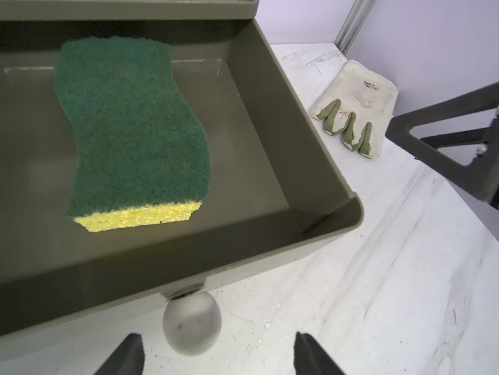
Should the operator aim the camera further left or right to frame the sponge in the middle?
left

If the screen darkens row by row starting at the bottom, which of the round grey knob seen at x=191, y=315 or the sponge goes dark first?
the round grey knob

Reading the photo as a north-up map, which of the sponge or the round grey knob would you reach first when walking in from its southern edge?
the round grey knob

